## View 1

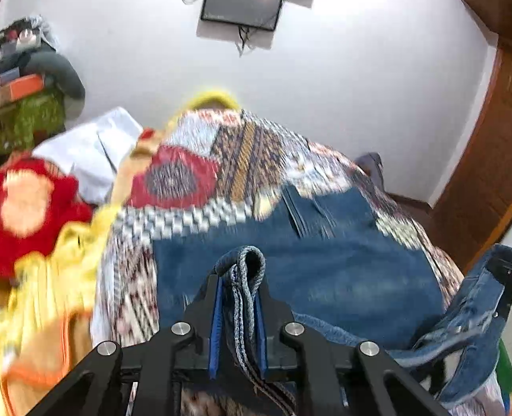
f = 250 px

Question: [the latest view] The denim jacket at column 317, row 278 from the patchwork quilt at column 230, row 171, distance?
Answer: 33.9cm

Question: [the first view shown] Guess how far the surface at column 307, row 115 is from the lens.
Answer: 147.7cm

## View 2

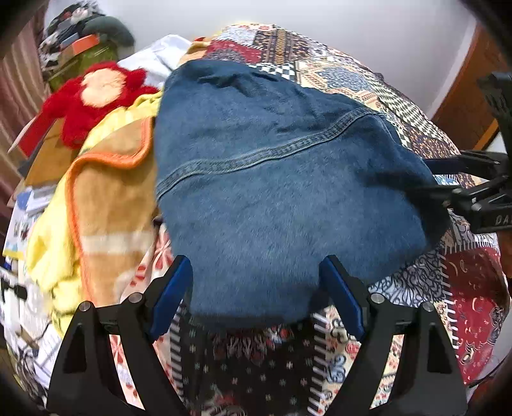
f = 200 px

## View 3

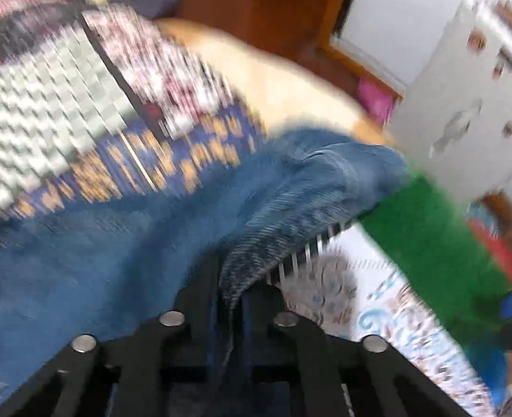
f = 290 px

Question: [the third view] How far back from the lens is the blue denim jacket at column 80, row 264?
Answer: 15.7cm

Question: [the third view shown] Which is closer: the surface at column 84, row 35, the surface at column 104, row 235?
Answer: the surface at column 104, row 235

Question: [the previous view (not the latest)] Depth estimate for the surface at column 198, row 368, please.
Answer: 12.6cm

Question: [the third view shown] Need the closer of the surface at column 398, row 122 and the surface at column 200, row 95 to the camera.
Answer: the surface at column 200, row 95

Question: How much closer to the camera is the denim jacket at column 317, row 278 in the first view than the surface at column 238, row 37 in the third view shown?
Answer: 79.7cm

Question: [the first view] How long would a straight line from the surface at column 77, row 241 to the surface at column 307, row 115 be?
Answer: 146.1cm

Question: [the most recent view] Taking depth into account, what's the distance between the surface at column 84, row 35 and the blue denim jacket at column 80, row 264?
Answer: 28.5cm

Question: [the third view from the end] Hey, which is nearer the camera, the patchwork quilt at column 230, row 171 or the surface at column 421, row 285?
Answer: the surface at column 421, row 285

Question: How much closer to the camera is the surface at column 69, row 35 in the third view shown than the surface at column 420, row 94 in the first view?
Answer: 112.7cm

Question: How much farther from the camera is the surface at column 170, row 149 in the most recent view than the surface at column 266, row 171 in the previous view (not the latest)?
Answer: 5.8cm

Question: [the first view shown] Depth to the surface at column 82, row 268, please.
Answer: 27.8cm

